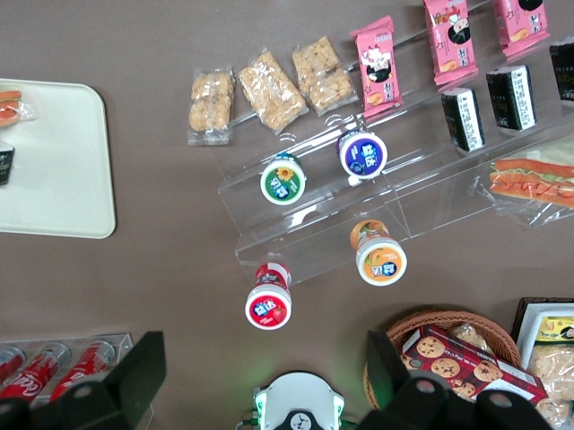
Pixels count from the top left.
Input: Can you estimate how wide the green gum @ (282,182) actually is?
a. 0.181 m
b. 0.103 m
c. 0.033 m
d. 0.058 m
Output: d.
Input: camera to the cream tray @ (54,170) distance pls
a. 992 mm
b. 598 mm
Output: b.
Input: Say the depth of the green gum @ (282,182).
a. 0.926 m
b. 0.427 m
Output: b.
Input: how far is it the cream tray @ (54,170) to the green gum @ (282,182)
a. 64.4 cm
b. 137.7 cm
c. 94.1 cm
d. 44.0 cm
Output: d.
